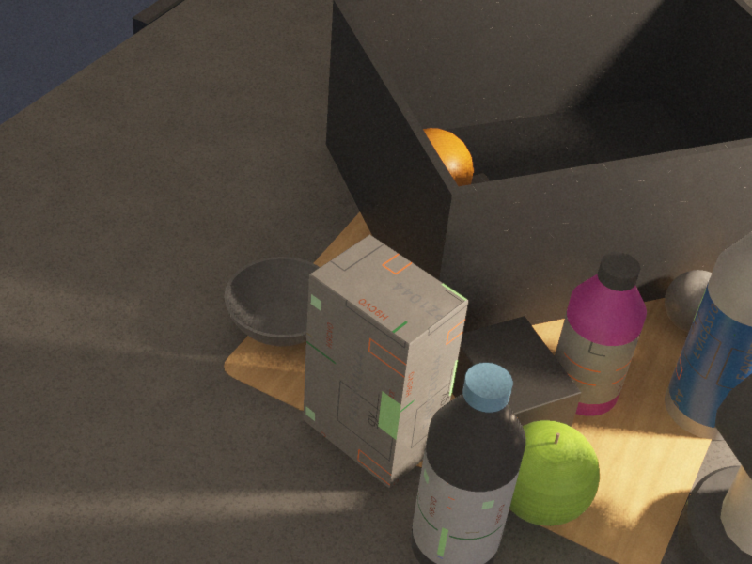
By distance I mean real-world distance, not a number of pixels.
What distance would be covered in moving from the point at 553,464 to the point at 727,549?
139 mm

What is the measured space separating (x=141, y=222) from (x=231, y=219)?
0.280ft

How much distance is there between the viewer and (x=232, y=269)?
1.017m

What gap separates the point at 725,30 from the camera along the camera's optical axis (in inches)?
44.22

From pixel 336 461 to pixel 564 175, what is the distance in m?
0.287

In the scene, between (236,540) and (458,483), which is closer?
(458,483)

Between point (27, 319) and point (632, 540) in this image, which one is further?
point (27, 319)

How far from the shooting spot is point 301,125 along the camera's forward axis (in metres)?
1.185

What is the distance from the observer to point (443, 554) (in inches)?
30.70

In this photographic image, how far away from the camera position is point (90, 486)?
0.835m

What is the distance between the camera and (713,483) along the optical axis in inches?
32.88

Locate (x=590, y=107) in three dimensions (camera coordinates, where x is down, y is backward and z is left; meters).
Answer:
(-0.195, -1.242, -0.241)

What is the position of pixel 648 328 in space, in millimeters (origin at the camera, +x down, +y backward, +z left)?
(42, -998, -245)

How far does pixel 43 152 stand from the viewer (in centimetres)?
112.0

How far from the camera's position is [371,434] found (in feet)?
2.722

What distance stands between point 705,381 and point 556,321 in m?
0.163

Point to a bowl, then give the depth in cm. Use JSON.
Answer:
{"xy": [271, 300], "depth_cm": 98.3}

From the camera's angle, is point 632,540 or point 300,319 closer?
point 632,540
